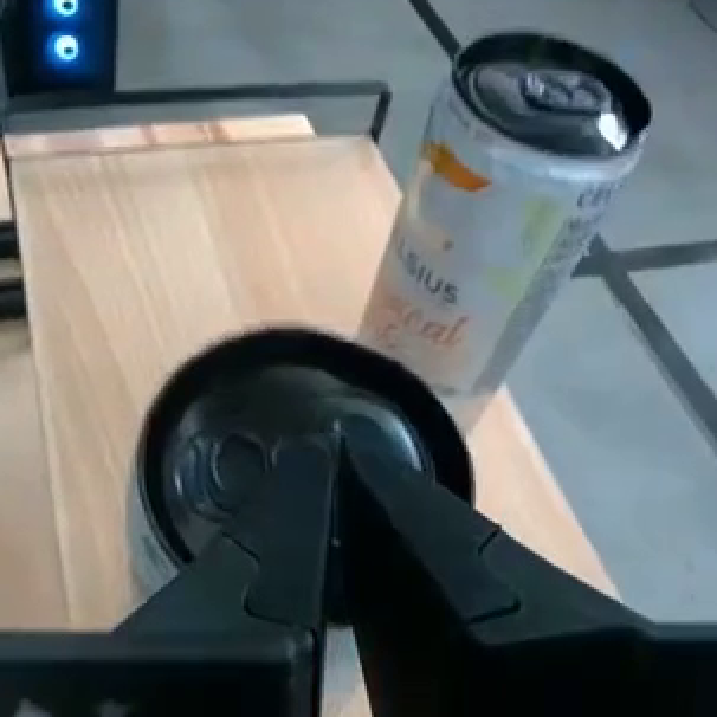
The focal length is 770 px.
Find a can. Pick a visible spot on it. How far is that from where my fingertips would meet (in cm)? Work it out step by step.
Where the fingertips would meet: pixel (348, 471), depth: about 10.9 cm
Can: pixel (540, 119), depth: about 19.7 cm
Forward = object depth - fingertip depth = 19.7 - 10.9 = 8.8 cm
Right of the fingertips: about 5.8 cm
Down from the fingertips: about -7.5 cm
Straight-line distance = sqrt(forward^2 + right^2 + down^2) = sqrt(8.8^2 + 5.8^2 + (-7.5)^2) = 12.9 cm
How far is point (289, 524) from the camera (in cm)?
7.6
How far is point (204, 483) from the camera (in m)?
0.118
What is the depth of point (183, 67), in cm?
213.9
